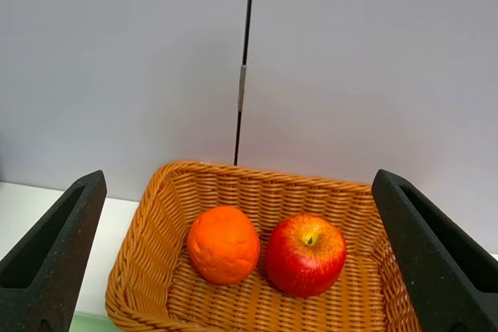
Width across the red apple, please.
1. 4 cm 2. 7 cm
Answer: 2
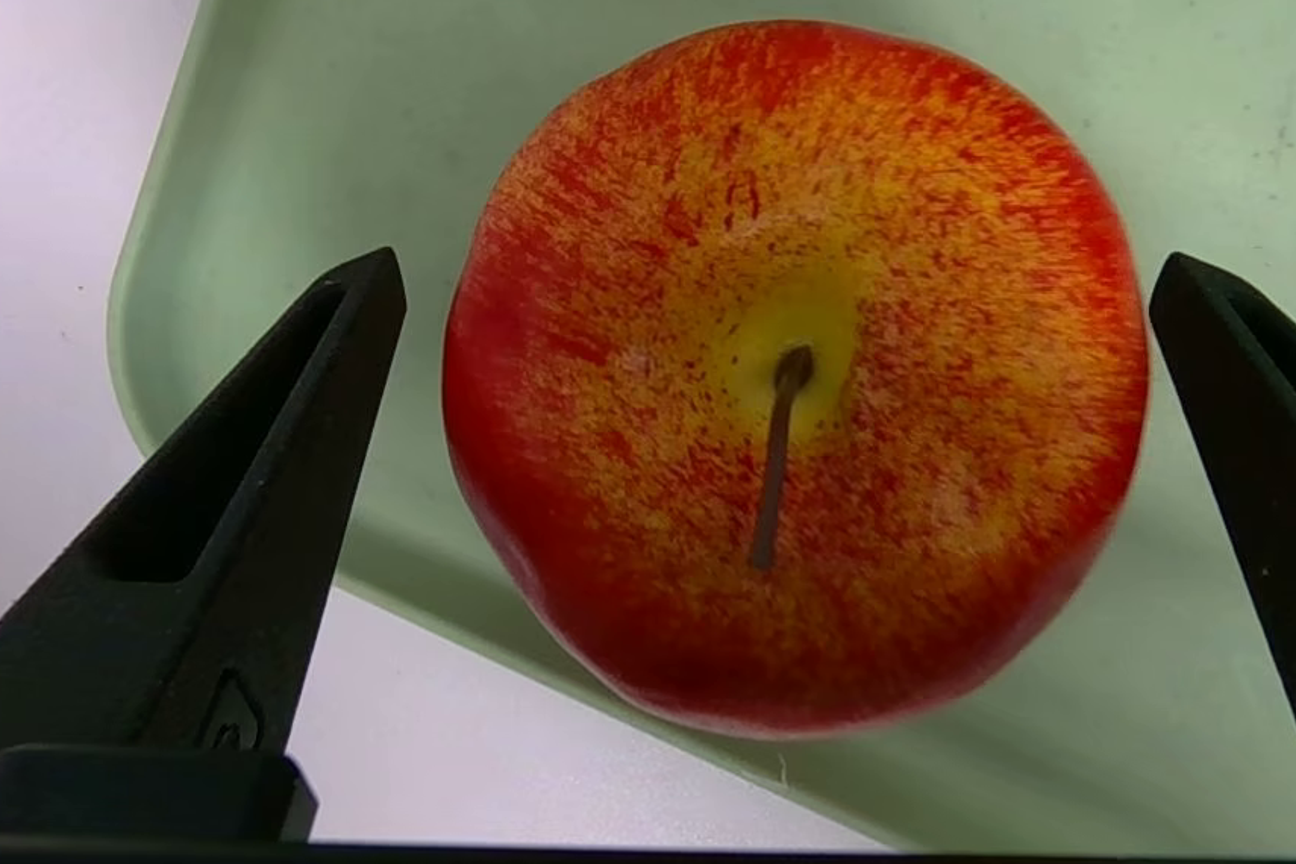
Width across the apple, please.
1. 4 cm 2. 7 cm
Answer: 2
